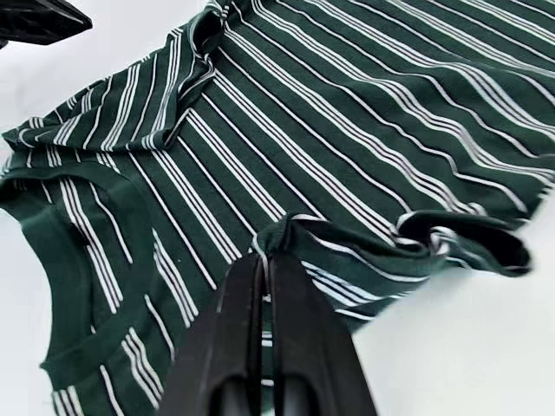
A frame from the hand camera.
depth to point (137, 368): 148 mm
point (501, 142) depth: 155 mm
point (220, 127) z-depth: 224 mm
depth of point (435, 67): 192 mm
